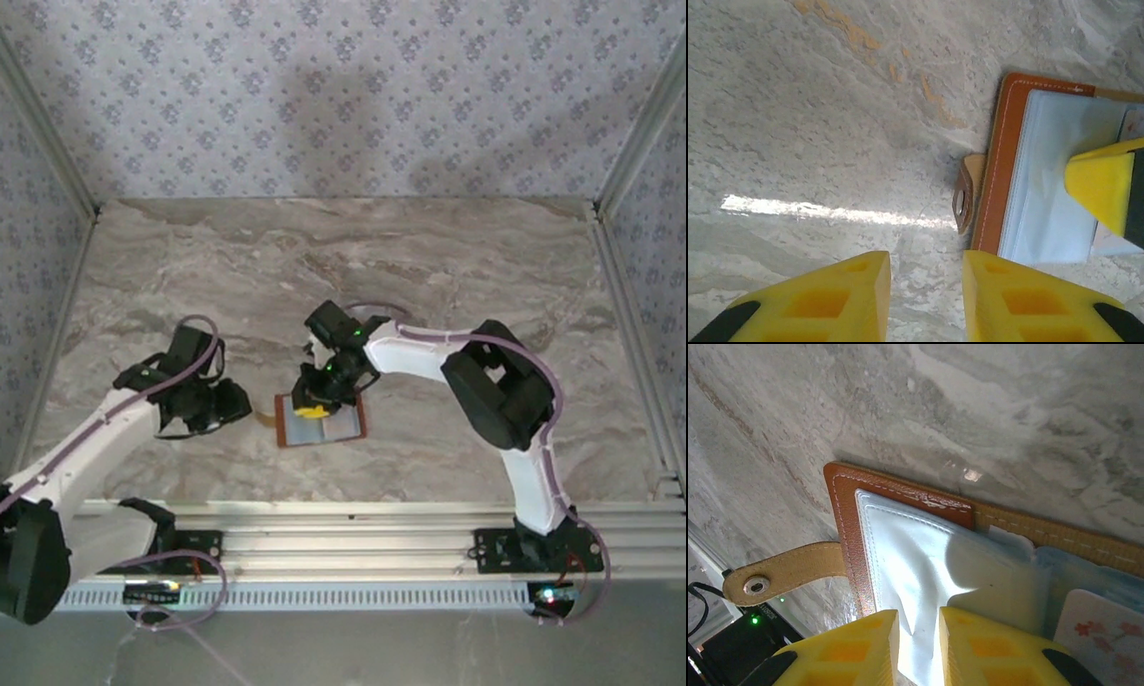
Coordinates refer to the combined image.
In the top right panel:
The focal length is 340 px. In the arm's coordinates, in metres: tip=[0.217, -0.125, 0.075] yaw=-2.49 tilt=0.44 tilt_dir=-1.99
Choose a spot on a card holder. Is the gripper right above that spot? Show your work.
Card holder: pixel (1004, 158)
Spot straight below the gripper: (870, 187)
Gap right in the image ≈ 0.065 m
Gap up in the image ≈ 0.008 m
Image right, in the arm's axes = (cos(yaw), sin(yaw)) = (cos(-2.49), sin(-2.49)) = (-0.795, -0.606)
Image up, in the arm's axes = (-sin(yaw), cos(yaw)) = (0.606, -0.795)
Move = gap right × image right + gap up × image up = 0.065 × (-0.795, -0.606) + 0.008 × (0.606, -0.795) = (-0.047, -0.046) m
Goal = tip + move = (0.217, -0.125) + (-0.047, -0.046) = (0.170, -0.171) m
Distance to move = √((-0.047)² + (-0.046)²) = 0.066 m
Lined up (within 0.02 m)? 0.066 ≥ 0.02, so no
